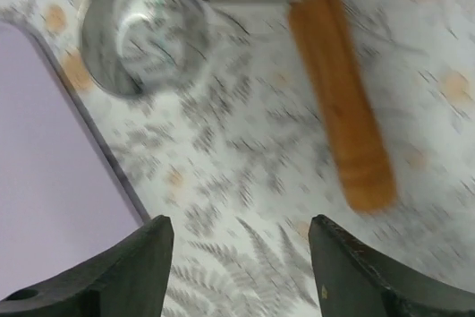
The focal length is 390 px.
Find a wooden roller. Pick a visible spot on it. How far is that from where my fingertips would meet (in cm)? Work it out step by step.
Where the fingertips would meet: at (240, 224), depth: about 14.9 cm
Wooden roller: at (318, 26), depth: about 18.8 cm
Ahead = object depth - fingertip depth = 18.8 - 14.9 = 3.9 cm
Right of the fingertips: about 3.8 cm
Down from the fingertips: about -9.1 cm
Distance = sqrt(ahead^2 + right^2 + down^2) = sqrt(3.9^2 + 3.8^2 + (-9.1)^2) = 10.6 cm
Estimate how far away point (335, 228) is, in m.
0.125
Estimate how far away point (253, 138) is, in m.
0.242
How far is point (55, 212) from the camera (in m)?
0.305
